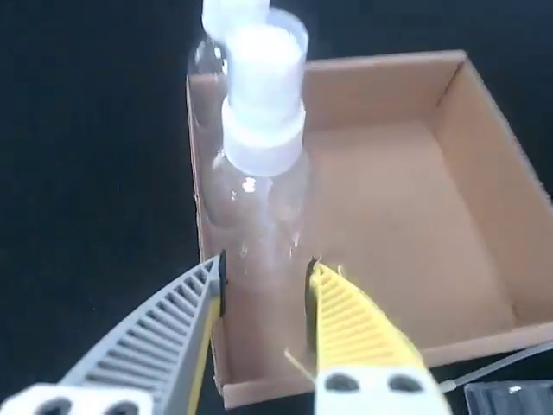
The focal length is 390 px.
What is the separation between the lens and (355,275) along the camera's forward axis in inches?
8.49

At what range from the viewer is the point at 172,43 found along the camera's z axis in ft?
0.976

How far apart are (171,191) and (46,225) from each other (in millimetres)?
71

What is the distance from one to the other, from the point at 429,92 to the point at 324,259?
0.391 ft

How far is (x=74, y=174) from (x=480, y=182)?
0.780 feet

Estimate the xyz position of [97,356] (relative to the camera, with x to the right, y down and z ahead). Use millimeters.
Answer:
(-35, 32, 83)

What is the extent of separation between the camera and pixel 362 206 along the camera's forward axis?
23.6 centimetres

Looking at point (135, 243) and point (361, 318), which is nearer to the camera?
point (361, 318)

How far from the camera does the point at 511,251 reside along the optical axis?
0.675 ft

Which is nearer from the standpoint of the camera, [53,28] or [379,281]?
[379,281]

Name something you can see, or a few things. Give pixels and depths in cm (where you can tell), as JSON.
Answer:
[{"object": "capped spray bottle", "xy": [259, 207]}, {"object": "cardboard box", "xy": [492, 147], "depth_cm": 21.0}]

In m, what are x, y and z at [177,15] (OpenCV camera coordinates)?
(-0.070, -0.147, 0.312)

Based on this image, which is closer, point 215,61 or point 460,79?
point 215,61

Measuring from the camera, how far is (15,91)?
0.269m

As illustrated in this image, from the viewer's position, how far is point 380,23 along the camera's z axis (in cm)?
31.8

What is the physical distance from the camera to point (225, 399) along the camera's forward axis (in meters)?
0.138

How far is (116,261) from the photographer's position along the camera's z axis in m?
0.214

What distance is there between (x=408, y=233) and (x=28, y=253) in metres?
0.213
